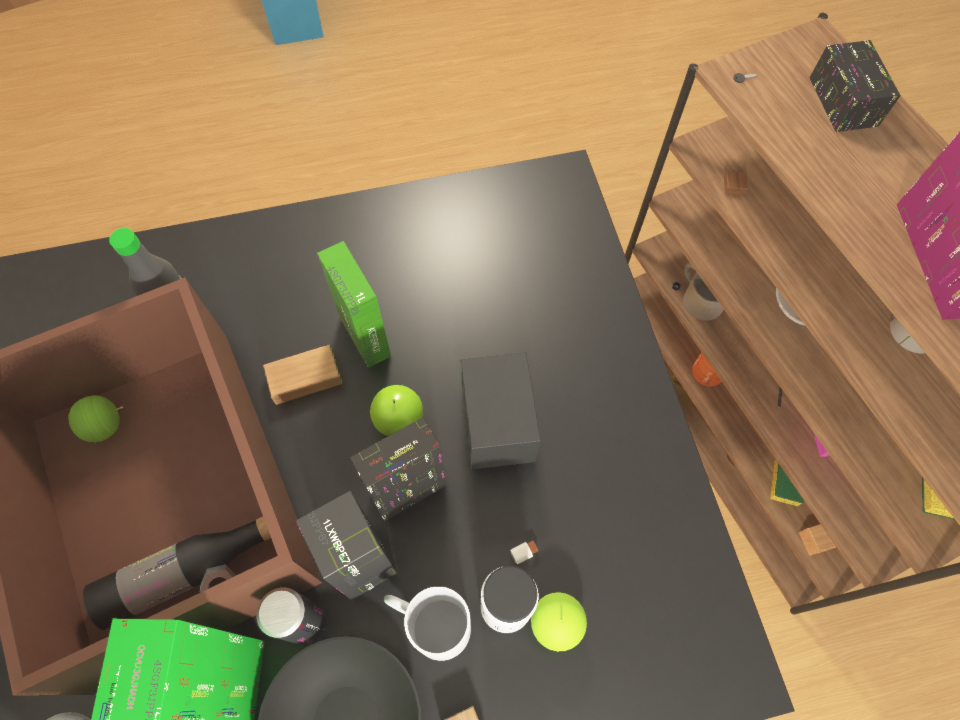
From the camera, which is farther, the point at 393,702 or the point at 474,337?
the point at 474,337

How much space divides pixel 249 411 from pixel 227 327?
0.183m

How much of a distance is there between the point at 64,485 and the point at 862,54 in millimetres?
1331

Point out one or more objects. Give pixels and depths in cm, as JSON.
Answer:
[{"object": "block", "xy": [302, 374], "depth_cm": 103.9}, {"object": "bottle", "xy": [166, 573], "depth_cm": 89.3}]

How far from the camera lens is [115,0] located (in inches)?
99.35

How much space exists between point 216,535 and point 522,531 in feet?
1.298

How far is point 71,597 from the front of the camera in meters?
0.919

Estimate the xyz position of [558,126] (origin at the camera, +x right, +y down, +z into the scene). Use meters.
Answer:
(0.248, -0.738, 2.301)

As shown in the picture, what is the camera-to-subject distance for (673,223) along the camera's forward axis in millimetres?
1496

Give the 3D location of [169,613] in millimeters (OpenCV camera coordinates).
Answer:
(-329, 269, 772)

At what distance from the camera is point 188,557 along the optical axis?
90.0cm

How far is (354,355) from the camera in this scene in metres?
1.085

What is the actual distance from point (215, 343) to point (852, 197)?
3.087 feet

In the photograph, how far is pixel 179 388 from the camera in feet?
3.473

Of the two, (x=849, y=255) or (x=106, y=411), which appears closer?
(x=106, y=411)

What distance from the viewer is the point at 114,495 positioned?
99.3 centimetres

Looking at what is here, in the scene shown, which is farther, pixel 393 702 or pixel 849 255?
pixel 849 255

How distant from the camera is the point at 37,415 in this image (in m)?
1.027
